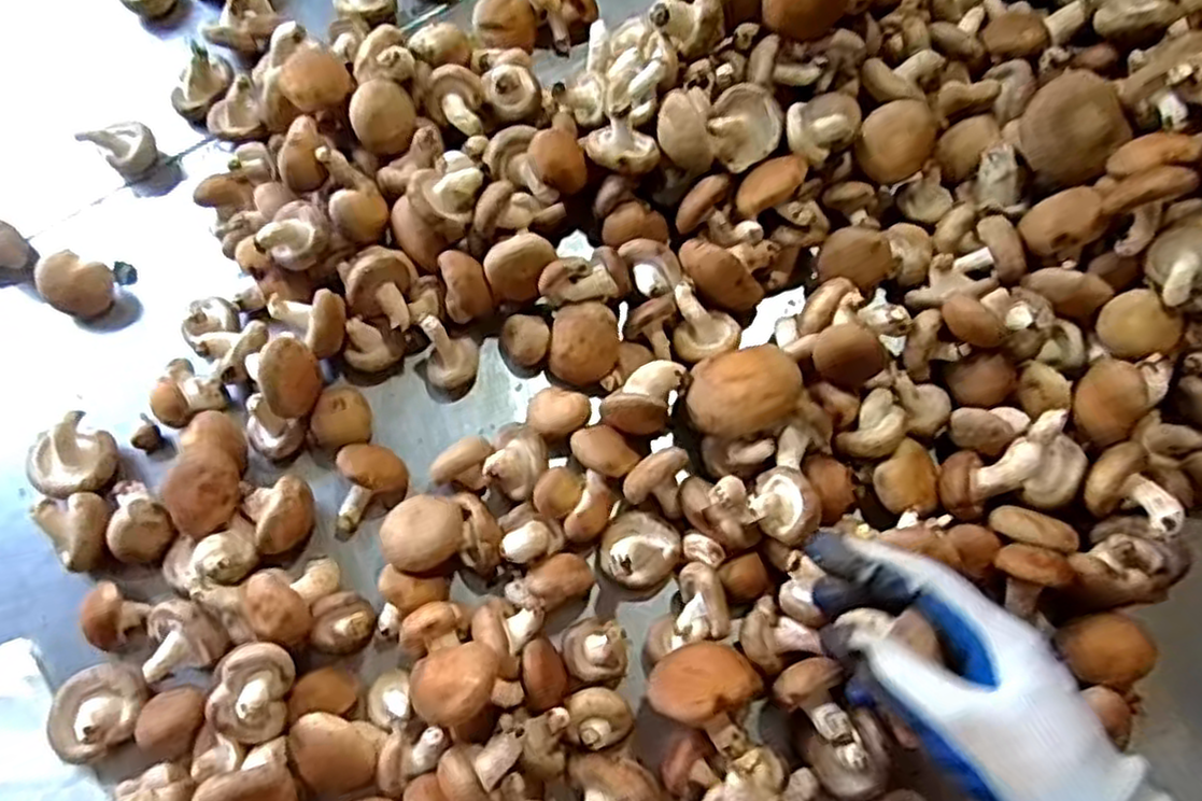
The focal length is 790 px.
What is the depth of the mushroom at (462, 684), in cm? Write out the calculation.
Edge pixels: (409, 678), (499, 678)
Real span: about 4.5 cm
Apparent span = 499 - 409 = 90 px
Distance from the camera = focal length * real span / apparent span = 790 * 4.5 / 90 = 39.5 cm
